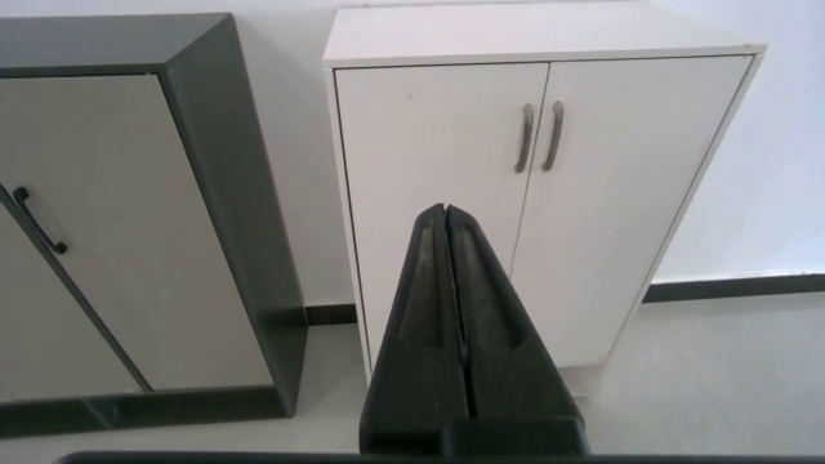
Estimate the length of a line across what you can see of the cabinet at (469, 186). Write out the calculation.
True span ≈ 51.6 cm
Endpoints: (341, 189), (698, 182)
Span in the image = sqrt((698 - 341)^2 + (189 - 182)^2) = 357 px
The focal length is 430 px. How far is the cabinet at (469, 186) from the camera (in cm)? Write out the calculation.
Depth = focal length * true span / span in the image = 430 * 51.6 / 357 = 62.2 cm
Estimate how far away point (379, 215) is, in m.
0.611
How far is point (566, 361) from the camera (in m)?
0.923
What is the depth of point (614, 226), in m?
0.668
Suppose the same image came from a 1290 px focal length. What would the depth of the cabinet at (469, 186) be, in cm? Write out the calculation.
Depth = focal length * true span / span in the image = 1290 * 51.6 / 357 = 186.5 cm
